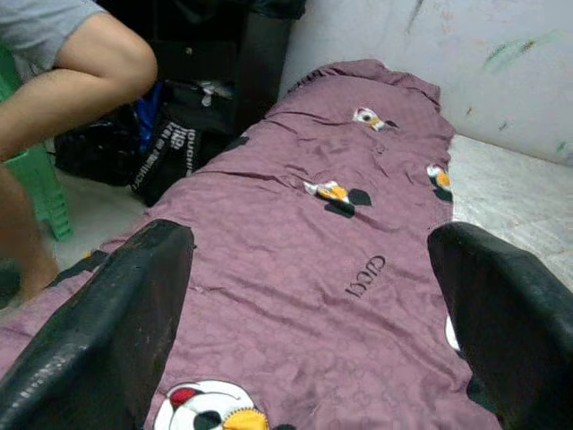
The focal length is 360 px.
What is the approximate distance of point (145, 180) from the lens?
1181 millimetres

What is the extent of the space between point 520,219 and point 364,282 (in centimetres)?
52.8

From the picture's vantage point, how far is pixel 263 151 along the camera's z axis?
79.5 centimetres

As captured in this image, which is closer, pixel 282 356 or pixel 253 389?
pixel 253 389

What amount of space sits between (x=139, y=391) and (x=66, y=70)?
0.880 m

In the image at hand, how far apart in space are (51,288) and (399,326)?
41.0 centimetres

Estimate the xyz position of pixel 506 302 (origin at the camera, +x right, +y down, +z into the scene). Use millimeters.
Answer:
(42, 17, 69)

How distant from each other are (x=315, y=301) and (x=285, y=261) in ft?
0.257

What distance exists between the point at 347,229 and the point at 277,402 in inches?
12.80

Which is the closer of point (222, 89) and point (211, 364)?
point (211, 364)

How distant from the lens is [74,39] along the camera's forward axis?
74.8 centimetres

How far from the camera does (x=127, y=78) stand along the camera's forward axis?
31.11 inches

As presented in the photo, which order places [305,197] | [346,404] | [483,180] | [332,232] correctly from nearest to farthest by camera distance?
[346,404] → [332,232] → [305,197] → [483,180]

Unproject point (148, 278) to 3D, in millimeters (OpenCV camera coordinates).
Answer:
(-26, 13, 69)

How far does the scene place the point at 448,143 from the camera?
1062 mm

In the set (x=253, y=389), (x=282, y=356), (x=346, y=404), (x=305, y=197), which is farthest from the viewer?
(x=305, y=197)

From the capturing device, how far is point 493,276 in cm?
7.3

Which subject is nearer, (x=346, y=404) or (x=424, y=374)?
(x=346, y=404)

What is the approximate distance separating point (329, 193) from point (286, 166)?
0.395 ft

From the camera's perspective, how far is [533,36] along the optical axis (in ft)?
3.610

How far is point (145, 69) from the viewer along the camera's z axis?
80.0 centimetres

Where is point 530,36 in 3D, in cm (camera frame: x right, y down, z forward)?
(74.1, -53.1, 110.3)

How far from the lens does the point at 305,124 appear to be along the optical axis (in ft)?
3.142
